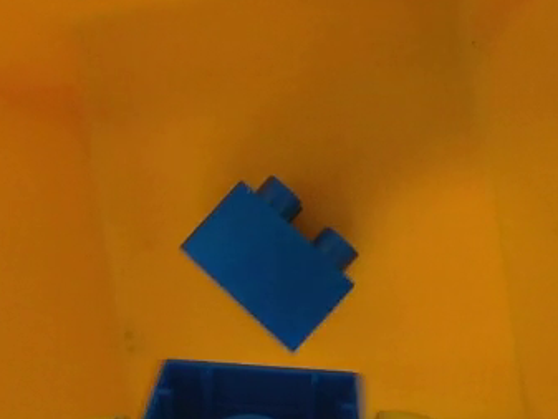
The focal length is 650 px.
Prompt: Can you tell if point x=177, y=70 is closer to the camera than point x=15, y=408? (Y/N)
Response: N

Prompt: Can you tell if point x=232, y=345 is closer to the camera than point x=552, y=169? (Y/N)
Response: N

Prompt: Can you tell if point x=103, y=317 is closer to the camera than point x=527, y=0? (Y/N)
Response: N

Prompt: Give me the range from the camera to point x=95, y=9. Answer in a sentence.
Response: Point x=95, y=9 is at a depth of 6.0 inches.

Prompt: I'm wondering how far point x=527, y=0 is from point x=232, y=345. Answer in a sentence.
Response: The distance of point x=232, y=345 from point x=527, y=0 is about 4.1 inches.

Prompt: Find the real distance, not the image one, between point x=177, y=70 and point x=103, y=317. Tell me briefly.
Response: Straight-line distance, point x=177, y=70 to point x=103, y=317: 2.5 inches.

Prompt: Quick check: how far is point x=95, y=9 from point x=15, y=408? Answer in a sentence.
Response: The 3D distance between point x=95, y=9 and point x=15, y=408 comes to 3.6 inches.

